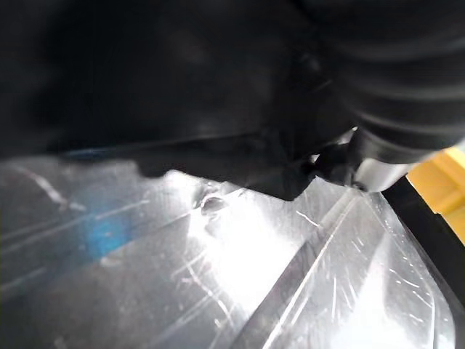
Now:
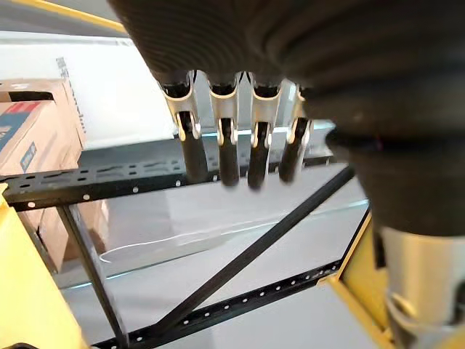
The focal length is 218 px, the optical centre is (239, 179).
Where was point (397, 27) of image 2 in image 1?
on the gripper
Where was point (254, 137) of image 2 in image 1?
moved
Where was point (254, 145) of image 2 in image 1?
moved
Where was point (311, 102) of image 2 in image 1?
on the gripper
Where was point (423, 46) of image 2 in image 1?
on the gripper
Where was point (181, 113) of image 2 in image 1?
on the gripper
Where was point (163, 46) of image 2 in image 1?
on the gripper
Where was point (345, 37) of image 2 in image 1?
on the gripper
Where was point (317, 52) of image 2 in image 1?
on the gripper
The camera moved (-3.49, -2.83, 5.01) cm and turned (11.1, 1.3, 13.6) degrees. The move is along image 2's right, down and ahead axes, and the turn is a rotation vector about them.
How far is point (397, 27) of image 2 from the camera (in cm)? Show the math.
In image 1: it moves with the camera, so can't triangulate
Estimated depth ≈ 4.3 cm
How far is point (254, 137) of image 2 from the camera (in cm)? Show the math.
In image 1: it moved, so can't triangulate
Estimated depth ≈ 13.3 cm
